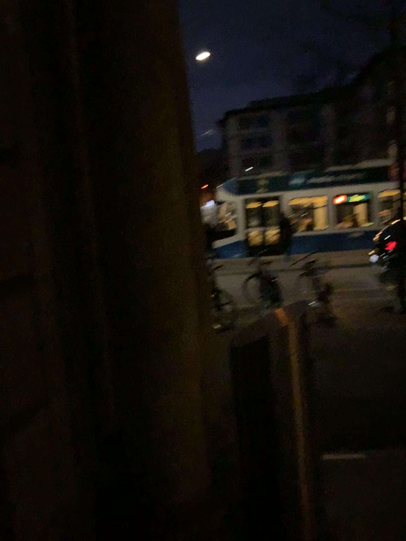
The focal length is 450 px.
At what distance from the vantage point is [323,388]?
4152mm

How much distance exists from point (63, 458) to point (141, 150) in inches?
55.5

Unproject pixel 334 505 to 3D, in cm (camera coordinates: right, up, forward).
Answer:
(65, -118, 221)

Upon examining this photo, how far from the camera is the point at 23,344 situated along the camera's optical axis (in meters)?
1.80

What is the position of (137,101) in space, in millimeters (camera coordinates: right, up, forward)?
(-258, 652, 1807)

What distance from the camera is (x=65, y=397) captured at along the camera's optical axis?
2.11m

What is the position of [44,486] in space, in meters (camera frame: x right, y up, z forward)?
(-0.65, -0.92, 1.88)

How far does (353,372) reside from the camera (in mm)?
4605

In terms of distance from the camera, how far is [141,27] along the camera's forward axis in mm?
1827

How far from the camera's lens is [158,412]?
192cm

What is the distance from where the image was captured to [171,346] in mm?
1910

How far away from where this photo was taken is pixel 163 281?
1882 mm

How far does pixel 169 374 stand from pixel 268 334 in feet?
1.49

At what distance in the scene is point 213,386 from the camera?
2672mm

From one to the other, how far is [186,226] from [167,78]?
63 cm
